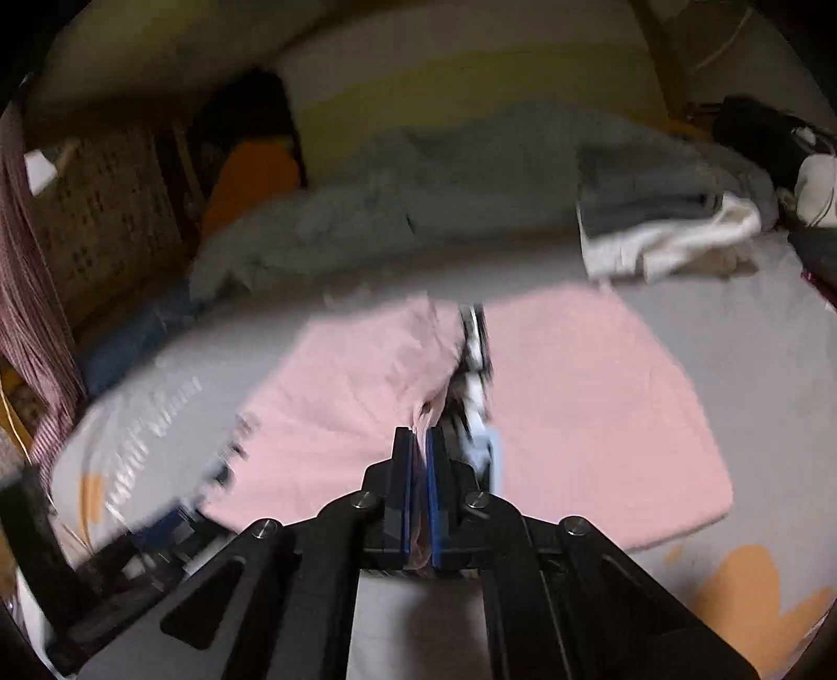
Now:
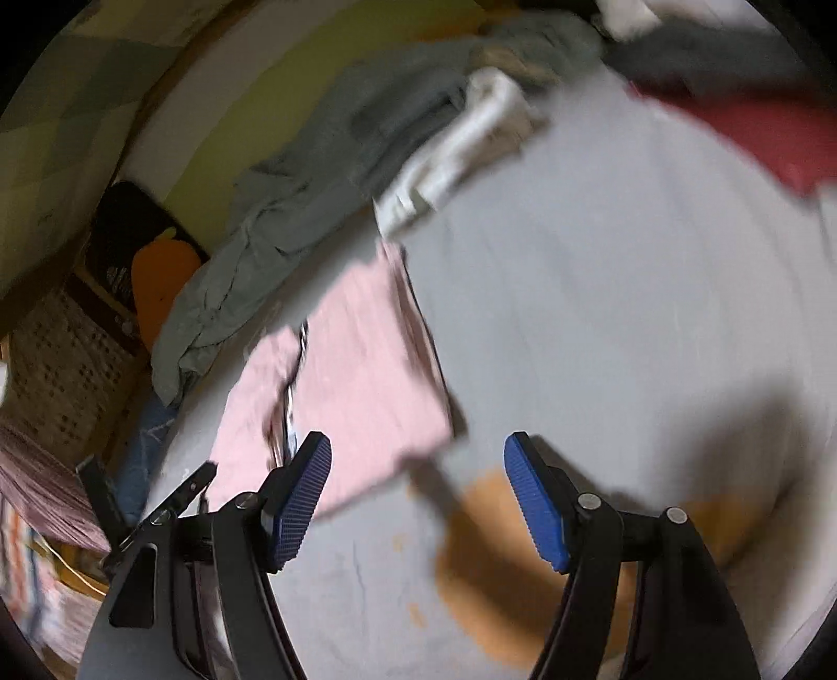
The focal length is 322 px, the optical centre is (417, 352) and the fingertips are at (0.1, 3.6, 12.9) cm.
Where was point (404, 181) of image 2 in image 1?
[633, 239]
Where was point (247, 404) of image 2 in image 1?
[384, 358]
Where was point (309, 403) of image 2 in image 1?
[514, 410]
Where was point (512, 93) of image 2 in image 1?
[754, 232]
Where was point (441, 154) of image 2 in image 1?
[676, 238]
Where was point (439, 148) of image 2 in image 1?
[678, 233]
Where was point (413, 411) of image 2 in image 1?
[717, 478]
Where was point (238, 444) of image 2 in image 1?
[369, 397]
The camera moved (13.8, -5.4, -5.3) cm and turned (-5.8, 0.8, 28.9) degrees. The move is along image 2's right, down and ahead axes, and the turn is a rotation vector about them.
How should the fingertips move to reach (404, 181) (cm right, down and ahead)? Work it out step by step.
In image 1: (633, 239)
Lens distortion: too large to triangulate
Depth: about 28.9 cm
Right of the camera: about -1.3 cm
Down from the camera: about -17.2 cm
Offset = (right, down, depth) - fingertips = (-1.3, -17.2, 28.9) - (0.1, 3.6, 12.9) = (-1.4, -20.8, 16.0) cm
Between the fingers? no
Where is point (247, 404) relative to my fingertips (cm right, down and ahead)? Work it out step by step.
In image 1: (384, 358)
Lens distortion: too large to triangulate
Depth: about 28.2 cm
Right of the camera: about -16.8 cm
Down from the camera: about 5.1 cm
Offset = (right, down, depth) - fingertips = (-16.8, 5.1, 28.2) - (0.1, 3.6, 12.9) = (-16.9, 1.5, 15.3) cm
Between the fingers? no
